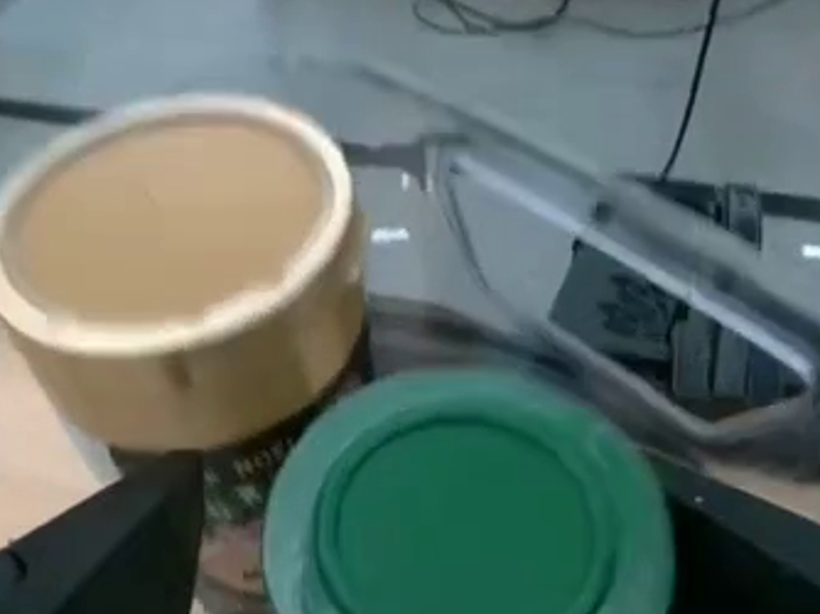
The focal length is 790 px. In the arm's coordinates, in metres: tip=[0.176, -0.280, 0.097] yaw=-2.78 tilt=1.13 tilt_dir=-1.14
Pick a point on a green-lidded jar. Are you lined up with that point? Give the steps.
Green-lidded jar: pixel (465, 561)
Spot straight below the gripper: (401, 476)
Offset right in the image ≈ 0.006 m
Offset up in the image ≈ -0.023 m
Image right, in the arm's axes = (cos(yaw), sin(yaw)) = (cos(-2.78), sin(-2.78)) = (-0.935, -0.354)
Image up, in the arm's axes = (-sin(yaw), cos(yaw)) = (0.354, -0.935)
Move = offset right * image right + offset up * image up = 0.006 * (-0.935, -0.354) + (-0.023) * (0.354, -0.935) = (-0.014, 0.019) m
Target = tip + move = (0.176, -0.280) + (-0.014, 0.019) = (0.162, -0.261) m
Length of the move = sqrt((-0.014)^2 + 0.019^2) = 0.024 m
Lined up (within 0.02 m)? 0.024 >= 0.02, so no
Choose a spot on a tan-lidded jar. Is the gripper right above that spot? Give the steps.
Tan-lidded jar: pixel (180, 241)
Spot straight below the gripper: (401, 476)
Offset right in the image ≈ -0.029 m
Offset up in the image ≈ 0.028 m
Image right, in the arm's axes = (cos(yaw), sin(yaw)) = (cos(-2.78), sin(-2.78)) = (-0.935, -0.354)
Image up, in the arm's axes = (-sin(yaw), cos(yaw)) = (0.354, -0.935)
Move = offset right * image right + offset up * image up = -0.029 * (-0.935, -0.354) + 0.028 * (0.354, -0.935) = (0.037, -0.016) m
Target = tip + move = (0.176, -0.280) + (0.037, -0.016) = (0.213, -0.296) m
Length of the move = sqrt(0.037^2 + (-0.016)^2) = 0.040 m
Lined up (within 0.02 m)? 0.040 >= 0.02, so no
